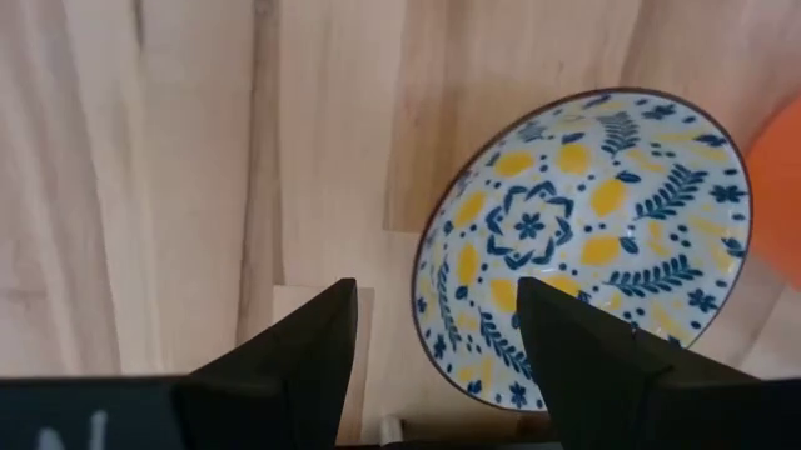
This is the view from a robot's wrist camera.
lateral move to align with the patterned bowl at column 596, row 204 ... Right: 7 centimetres.
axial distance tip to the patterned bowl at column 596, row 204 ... 7 centimetres.
